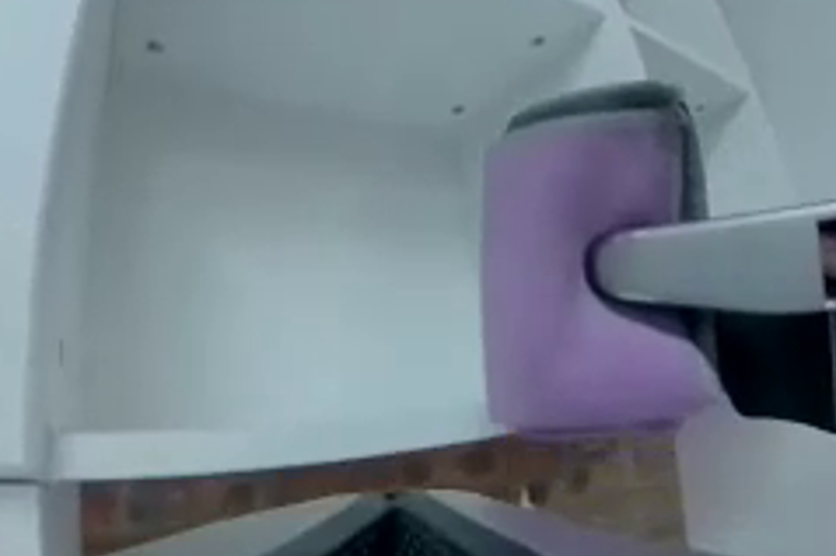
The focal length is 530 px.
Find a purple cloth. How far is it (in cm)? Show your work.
Pixel: (571, 361)
Endpoints: (564, 121), (609, 433)
Size in the image = √((609 − 564)² + (433 − 121)²) = 315 px
Actual size ≈ 11.7 cm
Distance from the camera = focal length × actual size / size in the image = 530 × 11.7 / 315 = 19.7 cm
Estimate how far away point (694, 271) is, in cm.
15.7
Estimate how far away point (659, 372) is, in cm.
16.9
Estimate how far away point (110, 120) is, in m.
0.436
